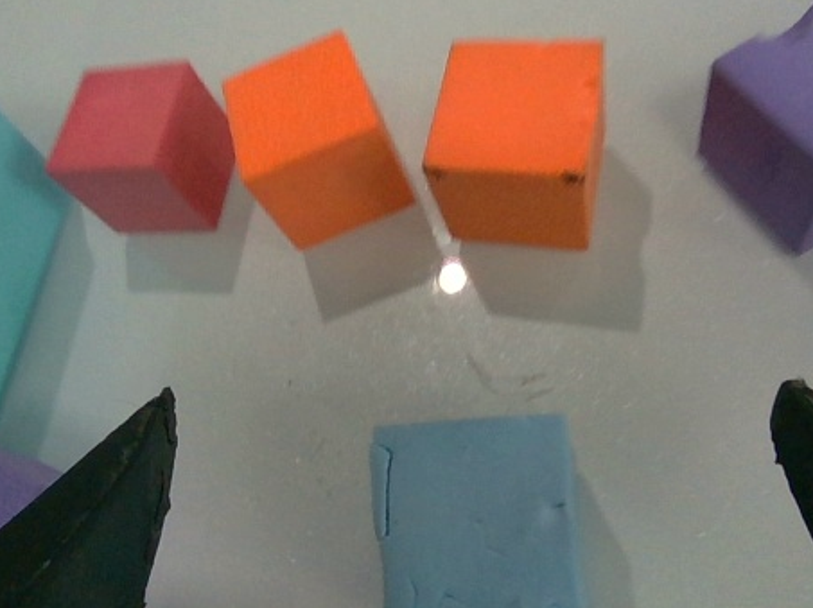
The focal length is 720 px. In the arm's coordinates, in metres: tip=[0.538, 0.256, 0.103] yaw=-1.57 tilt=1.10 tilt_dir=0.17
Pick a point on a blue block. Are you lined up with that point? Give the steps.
Blue block: at (474, 495)
Spot straight below the gripper: (538, 538)
Offset right in the picture ~ -0.016 m
Offset up in the picture ~ 0.012 m
Picture right, in the arm's axes = (cos(yaw), sin(yaw)) = (cos(-1.57), sin(-1.57)) = (0.001, -1.000)
Picture up, in the arm's axes = (-sin(yaw), cos(yaw)) = (1.000, 0.001)
Move = offset right * picture right + offset up * picture up = -0.016 * (0.001, -1.000) + 0.012 * (1.000, 0.001) = (0.012, 0.016) m
New position = tip + move = (0.538, 0.256) + (0.012, 0.016) = (0.550, 0.272) m
Length of the move = sqrt(0.012**2 + 0.016**2) = 0.02000 m
Lined up (within 0.02 m)? 0.02000 >= 0.02, so no
